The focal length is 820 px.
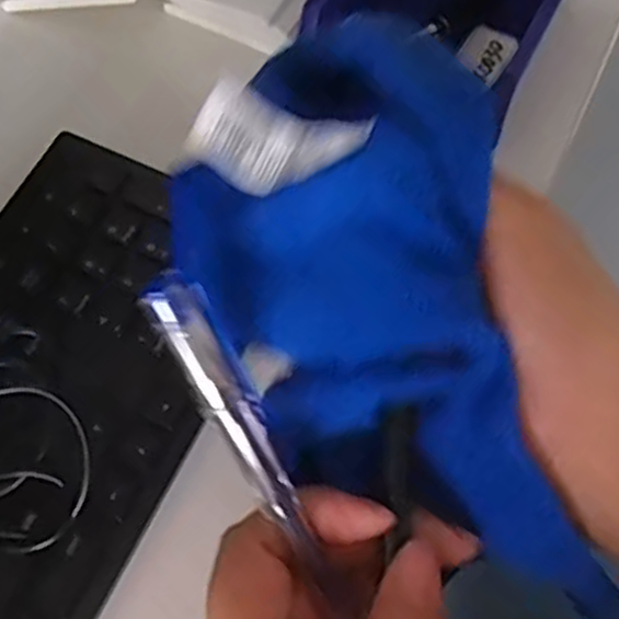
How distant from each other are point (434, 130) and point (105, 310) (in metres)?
0.175

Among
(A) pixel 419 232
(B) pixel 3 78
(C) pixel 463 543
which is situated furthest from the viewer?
(B) pixel 3 78

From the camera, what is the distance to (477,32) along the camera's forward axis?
0.429 m

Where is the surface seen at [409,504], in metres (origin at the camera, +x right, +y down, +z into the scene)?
(0.029, 0.056, 0.243)

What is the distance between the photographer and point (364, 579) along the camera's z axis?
0.240 m

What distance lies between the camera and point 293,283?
220mm

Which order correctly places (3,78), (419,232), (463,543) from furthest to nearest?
(3,78) > (463,543) > (419,232)

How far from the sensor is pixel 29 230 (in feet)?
1.168

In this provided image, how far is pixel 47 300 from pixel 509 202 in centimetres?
20.0

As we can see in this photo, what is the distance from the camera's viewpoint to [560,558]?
24.5cm

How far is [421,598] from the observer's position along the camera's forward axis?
0.741ft

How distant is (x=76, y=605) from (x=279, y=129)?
0.647 feet

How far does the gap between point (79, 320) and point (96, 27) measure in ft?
0.600

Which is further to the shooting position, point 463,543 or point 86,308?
point 86,308

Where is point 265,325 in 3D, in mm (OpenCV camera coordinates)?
(-12, 4, 222)

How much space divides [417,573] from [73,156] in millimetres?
247

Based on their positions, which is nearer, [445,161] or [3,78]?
[445,161]

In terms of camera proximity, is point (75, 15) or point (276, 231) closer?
point (276, 231)

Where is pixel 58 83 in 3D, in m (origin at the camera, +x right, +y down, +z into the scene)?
(-0.132, -0.118, 0.422)

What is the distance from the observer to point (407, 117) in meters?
0.219

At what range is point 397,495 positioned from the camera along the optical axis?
0.243 meters

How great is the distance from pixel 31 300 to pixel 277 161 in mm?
183

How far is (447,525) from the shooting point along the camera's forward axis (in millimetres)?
242
